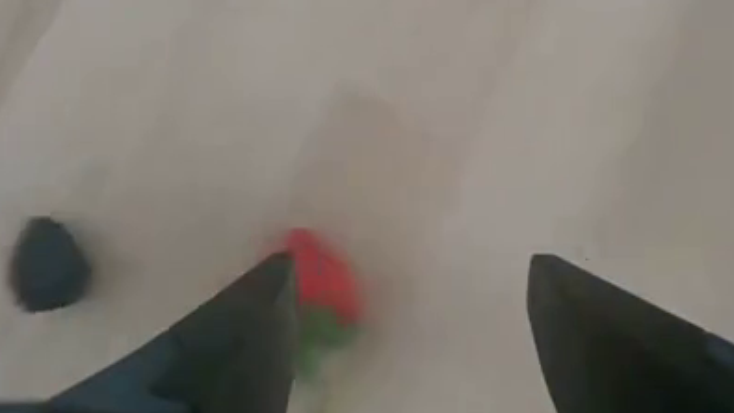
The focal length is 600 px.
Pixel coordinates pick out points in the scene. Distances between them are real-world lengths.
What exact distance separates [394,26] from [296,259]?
0.276 feet

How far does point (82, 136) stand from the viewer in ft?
0.633

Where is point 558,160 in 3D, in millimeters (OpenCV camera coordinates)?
(63, -15, 200)

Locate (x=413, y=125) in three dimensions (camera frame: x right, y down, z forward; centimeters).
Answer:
(1.5, -2.7, 19.9)

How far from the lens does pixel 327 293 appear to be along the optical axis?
182 millimetres

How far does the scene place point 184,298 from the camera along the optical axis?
0.190m

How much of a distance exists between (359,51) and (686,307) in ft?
0.448

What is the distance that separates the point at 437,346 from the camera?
193mm

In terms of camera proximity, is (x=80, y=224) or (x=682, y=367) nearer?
(x=682, y=367)

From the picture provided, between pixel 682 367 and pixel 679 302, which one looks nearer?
pixel 682 367

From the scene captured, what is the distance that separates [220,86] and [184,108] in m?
0.014

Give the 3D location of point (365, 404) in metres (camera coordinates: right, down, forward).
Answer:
(-0.001, 0.062, 0.191)

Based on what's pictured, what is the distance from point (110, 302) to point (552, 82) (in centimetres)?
16.2

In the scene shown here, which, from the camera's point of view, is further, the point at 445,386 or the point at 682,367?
the point at 445,386

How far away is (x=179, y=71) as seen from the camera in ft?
0.644

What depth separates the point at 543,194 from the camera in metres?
0.199

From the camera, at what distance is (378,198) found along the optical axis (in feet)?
0.644

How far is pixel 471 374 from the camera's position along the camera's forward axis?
0.193 meters

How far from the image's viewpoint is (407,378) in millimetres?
192

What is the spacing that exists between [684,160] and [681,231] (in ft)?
0.078
